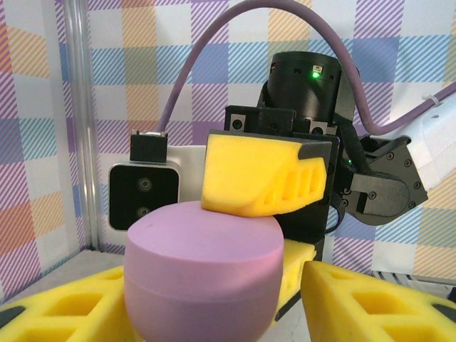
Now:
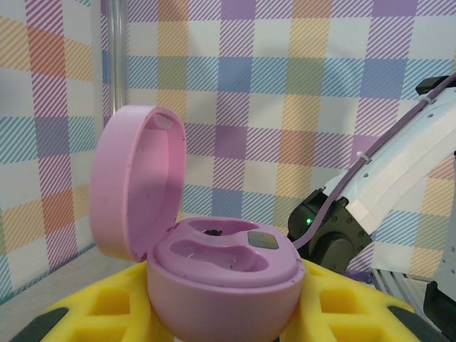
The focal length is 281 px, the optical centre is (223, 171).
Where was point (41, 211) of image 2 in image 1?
out of view
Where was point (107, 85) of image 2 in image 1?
[68, 82]
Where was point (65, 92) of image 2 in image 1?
[13, 90]
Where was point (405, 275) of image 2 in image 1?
[408, 276]
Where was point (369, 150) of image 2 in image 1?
moved
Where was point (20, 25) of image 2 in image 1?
out of view
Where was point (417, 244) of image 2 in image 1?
[420, 242]
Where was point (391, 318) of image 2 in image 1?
on the gripper
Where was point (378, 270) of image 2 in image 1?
[379, 272]
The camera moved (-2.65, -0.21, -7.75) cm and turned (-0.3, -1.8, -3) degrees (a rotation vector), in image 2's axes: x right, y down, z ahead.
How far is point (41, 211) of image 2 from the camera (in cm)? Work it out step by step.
Match in image 1: out of view, so can't triangulate
Depth by eye ≈ 61.6 cm
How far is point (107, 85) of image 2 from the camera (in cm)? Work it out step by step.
Match in image 1: (68, 82)
Lens distortion: small
With the camera's turn undone = (68, 82) rotated by (0.3, 1.8, 3) degrees = (84, 74)
Disparity in x = 84 - 107 = -23 px
Pixels from centre = 84 - 223 = -139 px
Depth = (focal length × move right - pixels from centre × move ahead) / disparity = (281 × (-2.65) - (-139) × (-7.75)) / (-23) = (-744.65 - 1077.25) / (-23) = -1821.9 / (-23) = 79.2 cm
